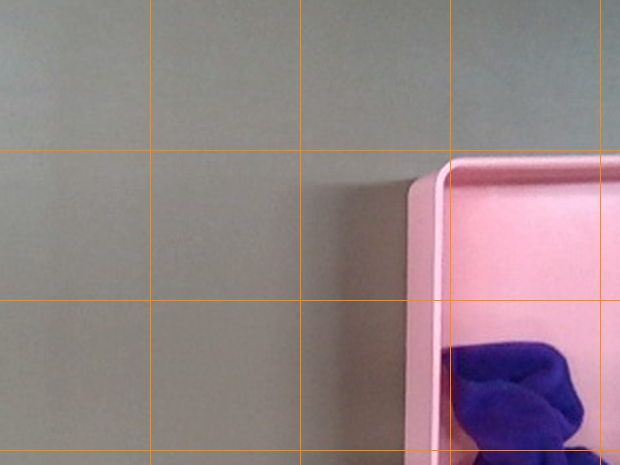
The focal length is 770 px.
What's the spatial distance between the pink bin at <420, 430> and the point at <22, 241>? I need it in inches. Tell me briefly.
The distance is about 12.1 inches.
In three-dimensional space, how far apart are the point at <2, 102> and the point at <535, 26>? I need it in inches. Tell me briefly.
Straight line: 14.7 inches.
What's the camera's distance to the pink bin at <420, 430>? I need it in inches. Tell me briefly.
20.5 inches, roughly.
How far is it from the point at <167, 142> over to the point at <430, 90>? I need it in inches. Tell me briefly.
That's roughly 7.3 inches.
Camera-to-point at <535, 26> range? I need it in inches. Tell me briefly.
I'd say 22.6 inches.
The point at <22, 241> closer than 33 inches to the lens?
Yes.
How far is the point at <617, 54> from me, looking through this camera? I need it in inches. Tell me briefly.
Looks like 23.0 inches.
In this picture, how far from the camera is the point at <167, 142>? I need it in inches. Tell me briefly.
It's about 21.4 inches away.
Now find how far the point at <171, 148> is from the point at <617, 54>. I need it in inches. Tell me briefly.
Somewhere around 12.4 inches.
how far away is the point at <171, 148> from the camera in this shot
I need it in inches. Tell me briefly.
The camera is 21.4 inches from the point at <171, 148>.
